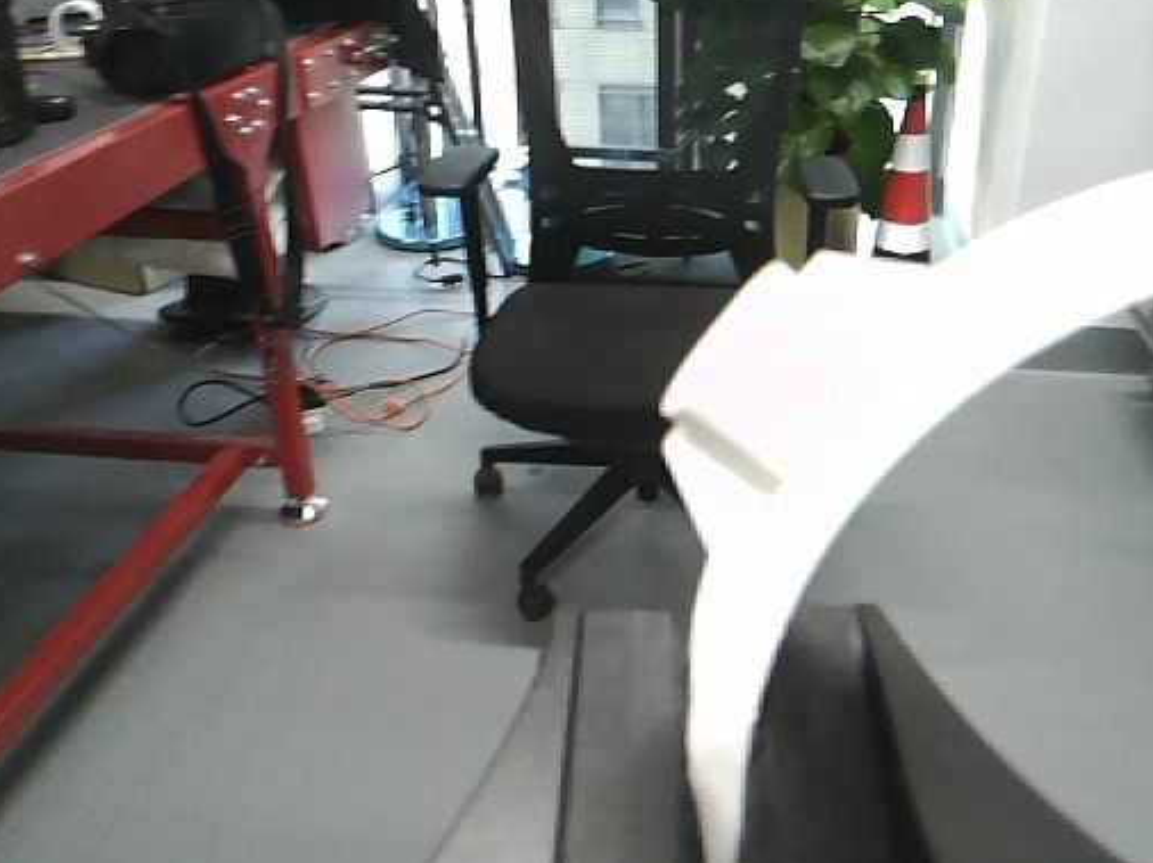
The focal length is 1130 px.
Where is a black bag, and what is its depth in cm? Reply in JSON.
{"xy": [185, 23], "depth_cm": 153.7}
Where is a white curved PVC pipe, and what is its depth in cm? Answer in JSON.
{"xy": [835, 363], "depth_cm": 9.8}
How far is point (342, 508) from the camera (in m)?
1.975
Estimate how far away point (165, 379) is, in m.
2.348
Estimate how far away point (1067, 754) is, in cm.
150.1
